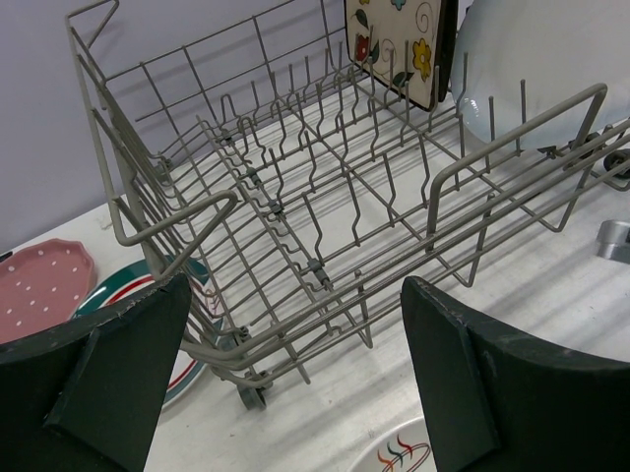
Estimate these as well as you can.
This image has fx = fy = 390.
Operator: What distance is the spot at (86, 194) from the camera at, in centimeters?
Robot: approximately 60.1 cm
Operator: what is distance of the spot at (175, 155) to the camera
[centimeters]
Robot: approximately 61.4 cm
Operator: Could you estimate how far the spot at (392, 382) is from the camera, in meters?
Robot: approximately 0.353 m
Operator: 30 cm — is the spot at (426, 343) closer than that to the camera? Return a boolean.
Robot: true
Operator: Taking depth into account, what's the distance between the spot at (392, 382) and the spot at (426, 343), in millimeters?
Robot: approximately 259 mm
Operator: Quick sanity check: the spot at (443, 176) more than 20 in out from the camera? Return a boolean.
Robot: false
